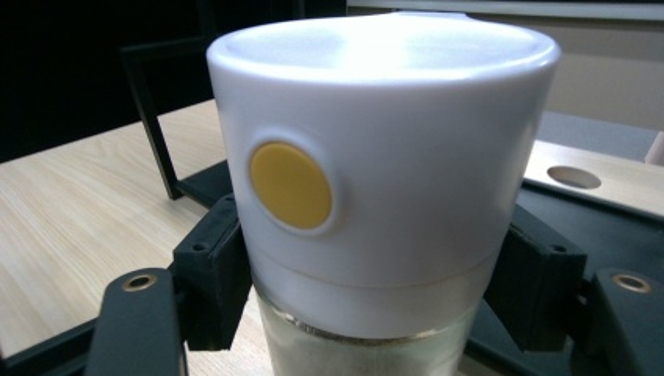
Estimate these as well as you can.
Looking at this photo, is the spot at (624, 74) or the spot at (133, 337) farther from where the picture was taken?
The spot at (624, 74)
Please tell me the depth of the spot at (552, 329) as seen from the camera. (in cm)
Roughly 7.1cm
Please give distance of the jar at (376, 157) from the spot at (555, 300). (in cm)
Roughly 5.3cm
